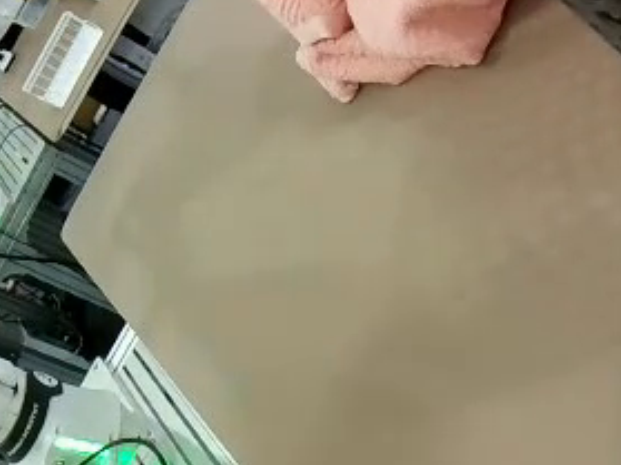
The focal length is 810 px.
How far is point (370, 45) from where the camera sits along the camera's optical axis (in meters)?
0.653

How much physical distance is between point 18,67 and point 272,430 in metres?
2.014

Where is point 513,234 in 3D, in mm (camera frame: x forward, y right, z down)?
(523, 134, 0)

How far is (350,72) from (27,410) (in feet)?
1.960

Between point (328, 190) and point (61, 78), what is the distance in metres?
1.451

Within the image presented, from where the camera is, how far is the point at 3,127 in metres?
2.306

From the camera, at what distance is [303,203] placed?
0.716 meters

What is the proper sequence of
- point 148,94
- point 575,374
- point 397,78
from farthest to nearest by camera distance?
point 148,94 > point 397,78 > point 575,374

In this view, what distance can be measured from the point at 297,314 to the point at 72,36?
5.323ft

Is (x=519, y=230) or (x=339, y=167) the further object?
(x=339, y=167)

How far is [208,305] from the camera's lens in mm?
757

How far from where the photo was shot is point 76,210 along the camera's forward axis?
1133 millimetres

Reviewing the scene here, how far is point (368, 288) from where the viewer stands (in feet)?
1.979

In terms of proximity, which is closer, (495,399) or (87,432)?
(495,399)

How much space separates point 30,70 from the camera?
7.271 ft

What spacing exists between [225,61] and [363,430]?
55.9cm

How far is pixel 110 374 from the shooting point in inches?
45.12

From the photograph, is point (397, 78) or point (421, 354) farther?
point (397, 78)

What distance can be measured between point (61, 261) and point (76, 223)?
89.5cm

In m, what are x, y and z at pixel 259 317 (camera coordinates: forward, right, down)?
(0.690, -0.044, 0.073)

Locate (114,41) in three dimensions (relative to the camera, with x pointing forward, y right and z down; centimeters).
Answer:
(184.0, -45.3, -46.2)

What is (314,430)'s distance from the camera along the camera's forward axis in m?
0.576

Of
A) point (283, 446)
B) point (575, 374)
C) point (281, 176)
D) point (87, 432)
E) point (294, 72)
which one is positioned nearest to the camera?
point (575, 374)
